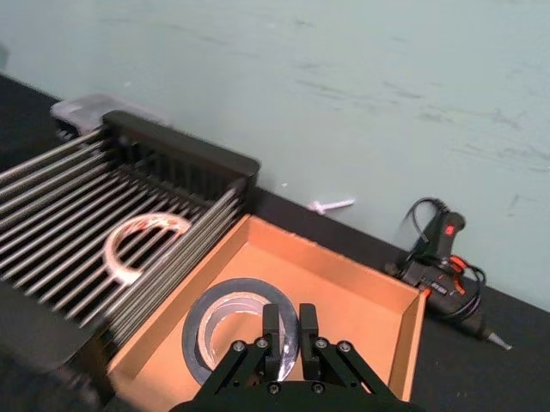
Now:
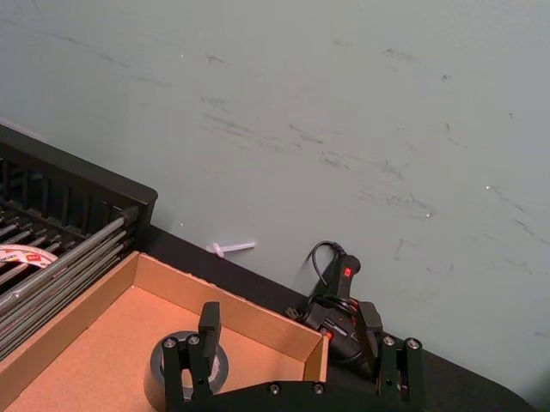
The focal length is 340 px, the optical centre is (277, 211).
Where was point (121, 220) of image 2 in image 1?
[233, 190]
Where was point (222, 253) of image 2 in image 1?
[322, 211]
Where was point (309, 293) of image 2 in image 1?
[410, 249]
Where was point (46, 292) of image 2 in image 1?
[184, 254]
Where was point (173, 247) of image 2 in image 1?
[278, 207]
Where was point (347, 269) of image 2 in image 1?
[449, 227]
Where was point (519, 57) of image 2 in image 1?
out of view
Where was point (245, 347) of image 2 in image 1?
[345, 298]
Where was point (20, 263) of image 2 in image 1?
[162, 227]
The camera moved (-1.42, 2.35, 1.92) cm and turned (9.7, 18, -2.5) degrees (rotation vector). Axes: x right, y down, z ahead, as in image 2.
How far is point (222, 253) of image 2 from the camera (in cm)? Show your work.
In image 1: (322, 211)
Lens distortion: small
With the camera's turn undone = (322, 211) rotated by (-9.7, -18, 2.5) degrees = (213, 269)
Parallax in y = 269 − 253 = 16 px
Pixels from centre = 269 − 211 = 58 px
Depth = (focal length × move down − pixels from centre × move ahead) ÷ parallax = (340 × 2.35 − 58 × 1.92) ÷ 16 = (799 − 111.36) ÷ 16 = 687.64 ÷ 16 = 43.0 cm
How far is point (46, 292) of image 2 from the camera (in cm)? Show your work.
In image 1: (184, 254)
Lens distortion: small
With the camera's turn undone = (184, 254) rotated by (-9.7, -18, 2.5) degrees = (43, 319)
Parallax in y = 319 − 292 = 27 px
Pixels from centre = 319 − 211 = 108 px
Depth = (focal length × move down − pixels from centre × move ahead) ÷ parallax = (340 × 2.35 − 108 × 1.92) ÷ 27 = (799 − 207.36) ÷ 27 = 591.64 ÷ 27 = 21.9 cm
